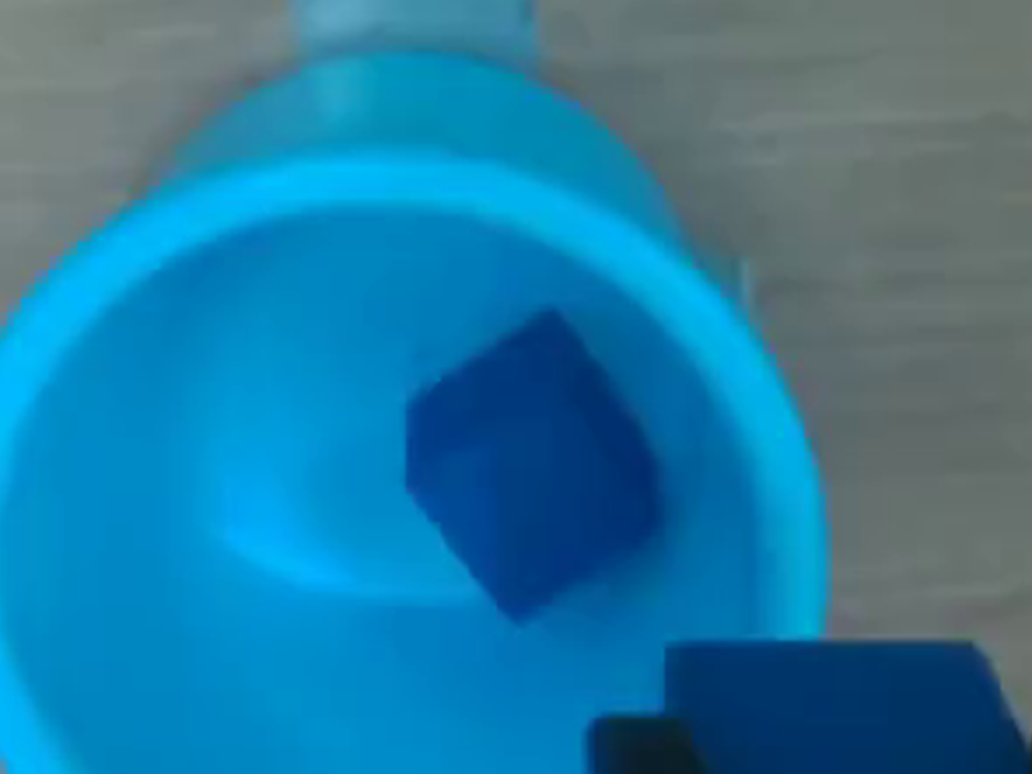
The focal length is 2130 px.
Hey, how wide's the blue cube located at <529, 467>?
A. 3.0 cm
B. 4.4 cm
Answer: A. 3.0 cm
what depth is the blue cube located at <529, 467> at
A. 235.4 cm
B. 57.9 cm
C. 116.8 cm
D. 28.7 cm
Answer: D. 28.7 cm
